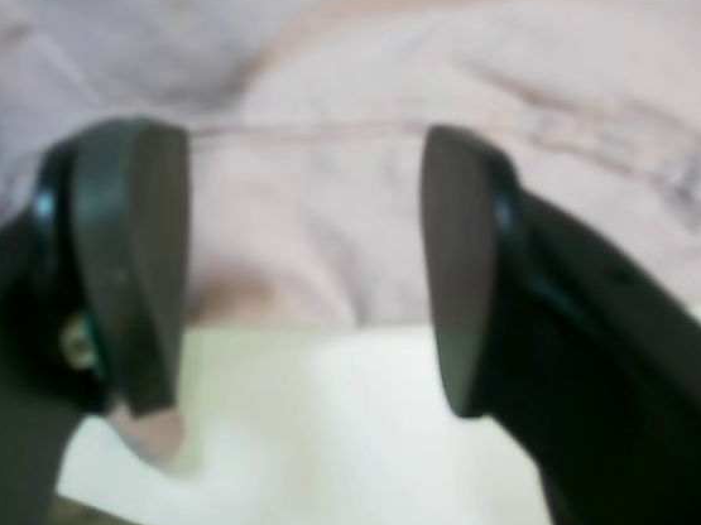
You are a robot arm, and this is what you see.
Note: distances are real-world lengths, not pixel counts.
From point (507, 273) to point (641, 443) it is 2.3 cm.
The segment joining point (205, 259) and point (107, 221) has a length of 9.4 cm.
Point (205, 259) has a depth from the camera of 17.2 cm.
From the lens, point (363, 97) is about 16.7 cm away.
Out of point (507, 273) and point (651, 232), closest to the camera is point (507, 273).
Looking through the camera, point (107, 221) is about 7.8 cm away.
